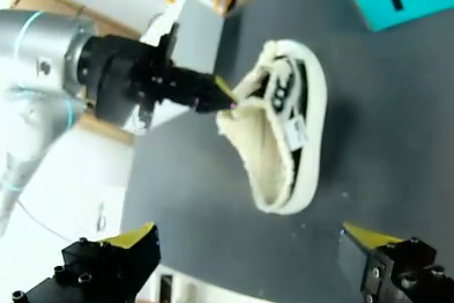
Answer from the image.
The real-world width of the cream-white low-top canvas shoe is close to 0.142 m.
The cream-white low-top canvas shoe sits 0.265 m from the camera.
